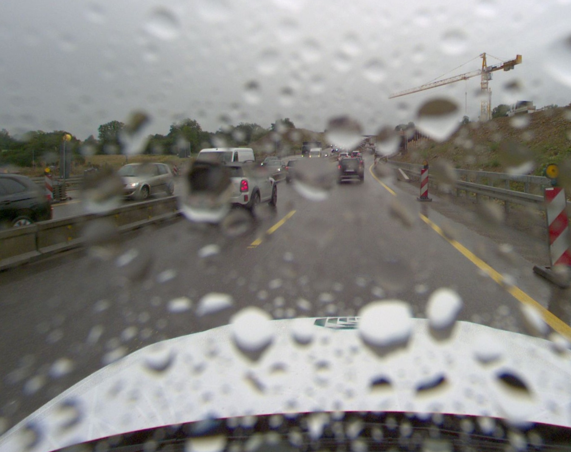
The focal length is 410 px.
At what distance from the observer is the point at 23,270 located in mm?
6986

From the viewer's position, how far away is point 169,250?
1126 cm

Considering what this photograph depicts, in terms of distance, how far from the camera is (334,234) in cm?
882

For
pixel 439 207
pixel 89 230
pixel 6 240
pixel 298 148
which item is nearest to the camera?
pixel 6 240

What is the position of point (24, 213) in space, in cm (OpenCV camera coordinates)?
(-457, -30, 812)

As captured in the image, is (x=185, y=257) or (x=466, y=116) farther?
(x=466, y=116)

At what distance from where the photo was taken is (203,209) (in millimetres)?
11196

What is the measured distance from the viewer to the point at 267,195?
1112 centimetres

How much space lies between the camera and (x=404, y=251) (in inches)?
594

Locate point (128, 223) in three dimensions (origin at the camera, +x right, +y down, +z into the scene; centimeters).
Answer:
(-353, -13, 1015)

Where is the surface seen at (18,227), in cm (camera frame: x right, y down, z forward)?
(-407, -5, 712)

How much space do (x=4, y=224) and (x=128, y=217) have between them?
136 inches

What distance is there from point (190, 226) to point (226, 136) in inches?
96.8

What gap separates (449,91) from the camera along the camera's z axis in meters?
13.8

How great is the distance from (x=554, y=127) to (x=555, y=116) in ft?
8.56

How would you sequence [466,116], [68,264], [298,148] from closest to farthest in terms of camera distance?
[68,264] → [466,116] → [298,148]

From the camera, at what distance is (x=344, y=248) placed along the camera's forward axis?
721 centimetres

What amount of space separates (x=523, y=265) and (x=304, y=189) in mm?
23294

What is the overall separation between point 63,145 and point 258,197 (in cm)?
1312

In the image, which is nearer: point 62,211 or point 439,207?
point 62,211

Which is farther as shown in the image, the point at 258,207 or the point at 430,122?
the point at 430,122

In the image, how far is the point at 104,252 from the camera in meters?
8.40

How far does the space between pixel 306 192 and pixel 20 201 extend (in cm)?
2180
